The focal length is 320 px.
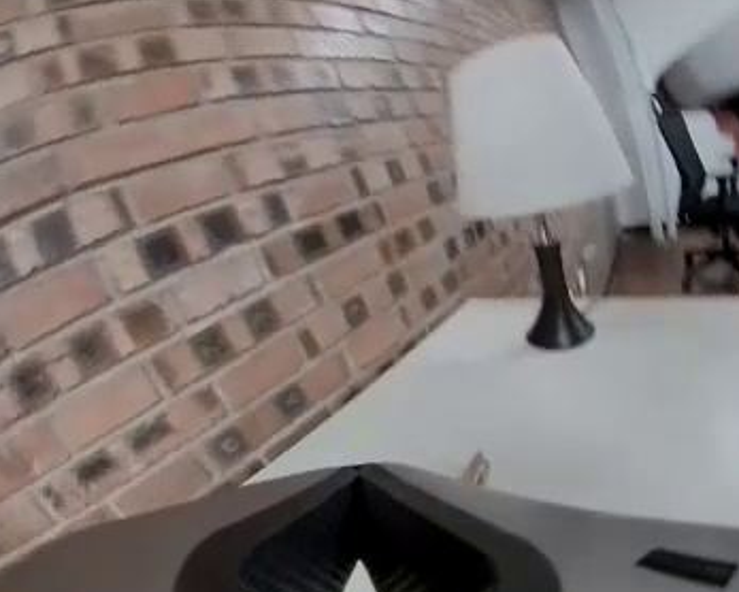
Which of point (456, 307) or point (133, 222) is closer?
point (133, 222)

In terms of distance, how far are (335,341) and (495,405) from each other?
0.747 ft

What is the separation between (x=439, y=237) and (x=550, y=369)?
0.34m

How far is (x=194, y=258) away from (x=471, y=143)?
327 millimetres

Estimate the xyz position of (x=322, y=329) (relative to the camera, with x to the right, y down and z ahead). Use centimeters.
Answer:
(-6.4, 4.6, 43.8)

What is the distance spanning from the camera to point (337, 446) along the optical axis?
0.36 m

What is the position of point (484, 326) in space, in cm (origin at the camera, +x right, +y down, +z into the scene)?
(19.3, 5.1, 52.7)

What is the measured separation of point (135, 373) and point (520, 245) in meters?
0.95

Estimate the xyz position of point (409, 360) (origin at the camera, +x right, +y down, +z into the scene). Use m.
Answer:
(0.066, 0.104, 0.509)

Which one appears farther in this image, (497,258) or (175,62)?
(497,258)

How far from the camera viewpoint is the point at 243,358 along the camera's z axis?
363 millimetres

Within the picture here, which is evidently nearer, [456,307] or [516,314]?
[516,314]

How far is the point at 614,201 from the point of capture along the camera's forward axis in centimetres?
252.8

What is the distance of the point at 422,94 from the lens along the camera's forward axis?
61.3 cm

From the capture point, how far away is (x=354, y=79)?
0.49 meters

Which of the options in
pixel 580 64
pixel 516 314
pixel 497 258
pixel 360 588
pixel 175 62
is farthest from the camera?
pixel 580 64

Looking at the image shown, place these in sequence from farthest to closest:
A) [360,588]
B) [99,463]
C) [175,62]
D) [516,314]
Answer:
1. [516,314]
2. [175,62]
3. [99,463]
4. [360,588]

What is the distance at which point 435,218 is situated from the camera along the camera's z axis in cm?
62.0

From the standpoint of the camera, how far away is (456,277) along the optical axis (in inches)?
25.91

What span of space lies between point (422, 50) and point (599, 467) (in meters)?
0.80

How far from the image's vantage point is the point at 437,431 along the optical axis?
33.7cm

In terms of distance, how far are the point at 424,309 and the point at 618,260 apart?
259.0cm

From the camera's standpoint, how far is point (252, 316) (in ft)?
1.22
